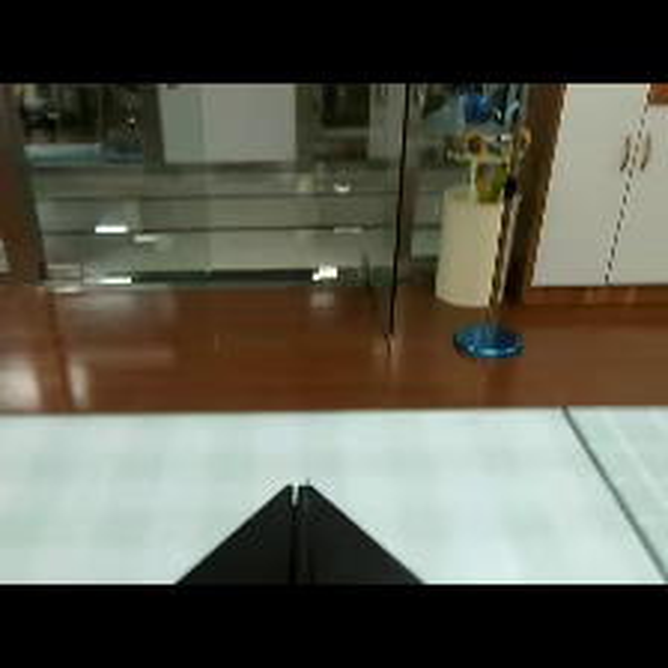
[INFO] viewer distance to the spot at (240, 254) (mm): 2767
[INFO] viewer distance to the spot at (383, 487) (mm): 567
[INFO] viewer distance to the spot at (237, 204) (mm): 2676
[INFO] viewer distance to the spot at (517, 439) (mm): 630
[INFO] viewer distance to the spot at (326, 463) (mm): 595
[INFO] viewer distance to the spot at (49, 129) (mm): 2492
